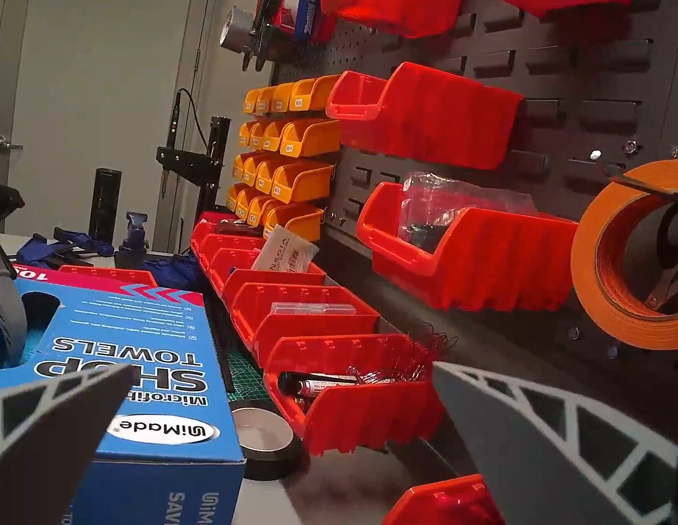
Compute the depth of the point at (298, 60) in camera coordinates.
94.7 centimetres
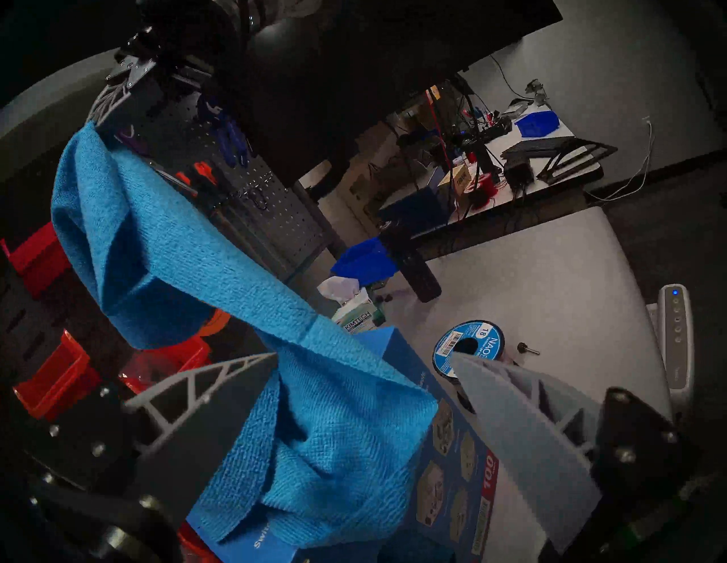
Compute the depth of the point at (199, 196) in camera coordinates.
52.6 centimetres
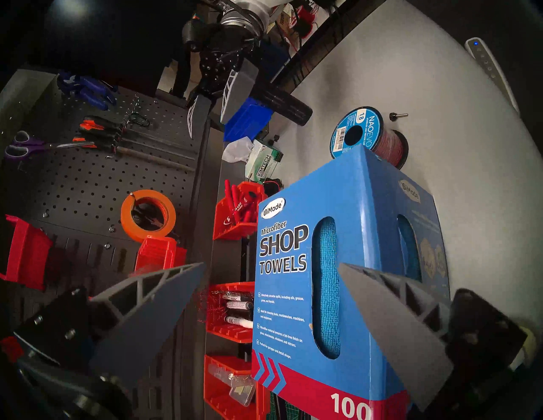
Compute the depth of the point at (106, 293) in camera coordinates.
6.4 centimetres
